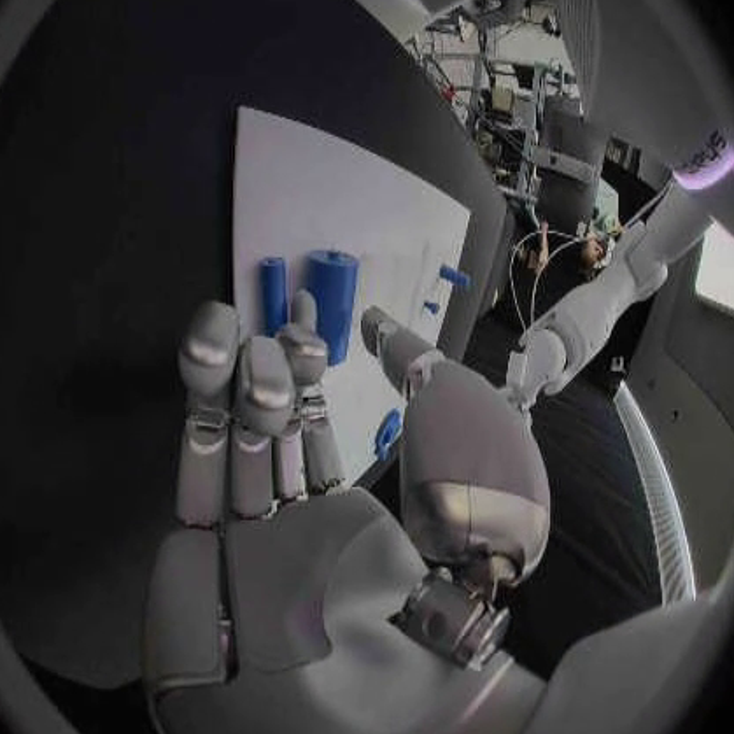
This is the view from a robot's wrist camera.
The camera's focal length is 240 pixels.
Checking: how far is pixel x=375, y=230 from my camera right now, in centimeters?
~19.2 centimeters
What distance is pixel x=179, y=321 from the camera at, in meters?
~0.103 meters
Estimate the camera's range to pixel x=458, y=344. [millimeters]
~636 millimeters
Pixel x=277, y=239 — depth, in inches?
~5.0 inches
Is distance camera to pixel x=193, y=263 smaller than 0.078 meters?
No
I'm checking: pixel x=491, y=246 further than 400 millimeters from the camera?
Yes
